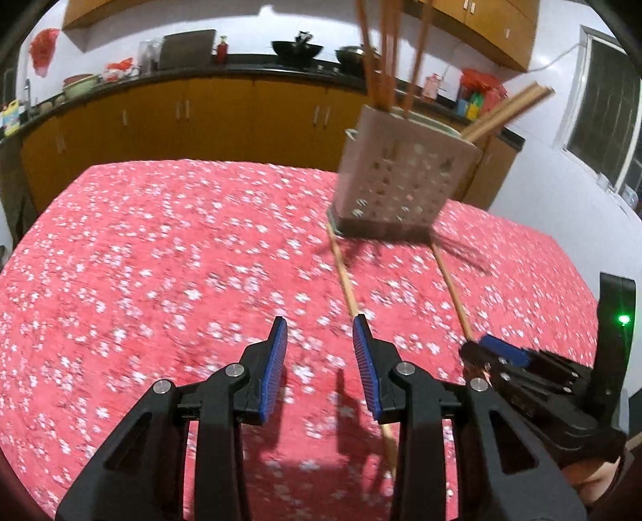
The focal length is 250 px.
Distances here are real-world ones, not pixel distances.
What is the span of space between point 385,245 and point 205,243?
0.197 meters

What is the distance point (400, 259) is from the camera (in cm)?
26.8

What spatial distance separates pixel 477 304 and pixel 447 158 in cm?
16.5

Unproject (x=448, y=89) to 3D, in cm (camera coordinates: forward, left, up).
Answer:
(150.4, -107.6, 144.0)

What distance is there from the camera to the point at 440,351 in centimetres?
18.8

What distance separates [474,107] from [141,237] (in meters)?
2.219

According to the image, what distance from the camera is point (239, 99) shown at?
1029 mm

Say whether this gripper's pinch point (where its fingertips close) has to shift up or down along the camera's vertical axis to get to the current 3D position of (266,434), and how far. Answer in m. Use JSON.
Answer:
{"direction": "down", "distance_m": 0.073}

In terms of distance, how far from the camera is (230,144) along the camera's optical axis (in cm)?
120.6

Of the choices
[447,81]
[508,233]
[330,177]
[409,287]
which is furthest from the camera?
[447,81]

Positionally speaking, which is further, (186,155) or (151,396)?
(186,155)

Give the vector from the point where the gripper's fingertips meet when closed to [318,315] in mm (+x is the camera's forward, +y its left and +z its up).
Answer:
(65, 1, -10)

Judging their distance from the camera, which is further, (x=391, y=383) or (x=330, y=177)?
(x=330, y=177)

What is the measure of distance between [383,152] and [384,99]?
52 millimetres

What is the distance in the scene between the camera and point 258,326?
17.7 centimetres

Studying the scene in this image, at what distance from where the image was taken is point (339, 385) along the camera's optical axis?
15.6cm

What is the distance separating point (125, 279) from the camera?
173 mm

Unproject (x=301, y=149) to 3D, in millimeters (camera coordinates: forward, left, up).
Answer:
(1295, 108, 625)

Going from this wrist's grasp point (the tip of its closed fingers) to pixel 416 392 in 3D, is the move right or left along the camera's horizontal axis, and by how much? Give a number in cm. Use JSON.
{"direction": "right", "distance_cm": 3.1}

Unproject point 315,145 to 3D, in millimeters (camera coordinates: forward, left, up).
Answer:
(1290, 27, 645)

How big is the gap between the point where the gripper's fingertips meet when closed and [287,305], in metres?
0.071

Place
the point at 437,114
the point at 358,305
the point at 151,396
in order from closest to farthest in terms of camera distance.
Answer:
the point at 151,396, the point at 358,305, the point at 437,114

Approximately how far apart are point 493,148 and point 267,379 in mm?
1996

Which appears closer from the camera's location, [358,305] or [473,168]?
[358,305]

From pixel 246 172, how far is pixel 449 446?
0.399 meters

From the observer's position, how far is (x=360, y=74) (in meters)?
1.203

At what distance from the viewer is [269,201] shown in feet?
0.974
